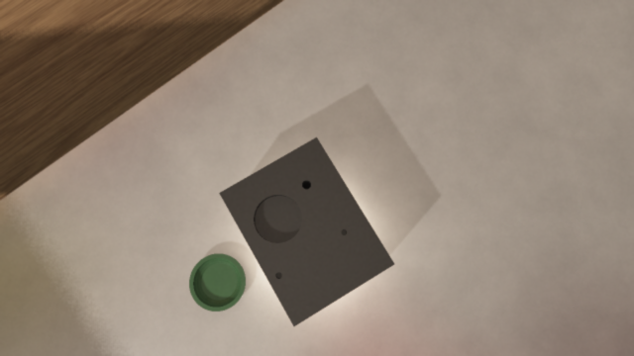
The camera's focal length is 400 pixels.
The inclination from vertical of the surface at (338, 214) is 90°.
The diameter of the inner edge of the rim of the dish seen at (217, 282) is 5.5cm.
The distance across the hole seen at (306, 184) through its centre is 1.0cm.
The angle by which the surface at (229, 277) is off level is 0°.
